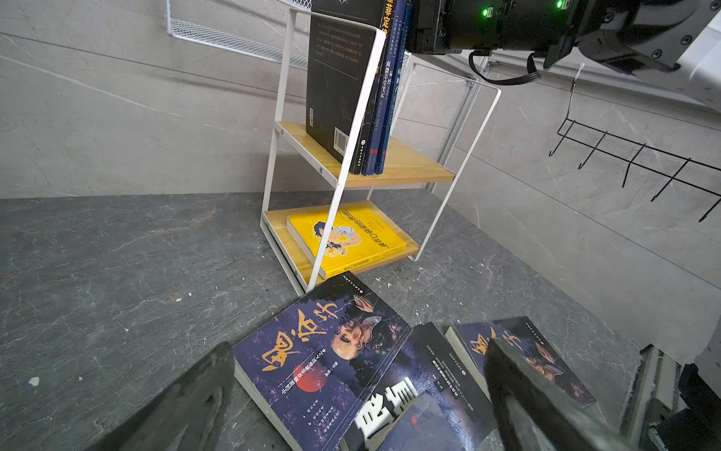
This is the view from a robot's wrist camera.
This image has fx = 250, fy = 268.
The hand-frame displacement from the fingertips to the upright books located at [335, 85] is 32 millimeters to the left, 82 millimeters up and 300 millimeters forward.
Relative to the end effector, the yellow book located at [348, 237] falls on the left.
The approach-axis offset between the TCP and the yellow book located at [348, 237] is 359 millimeters.
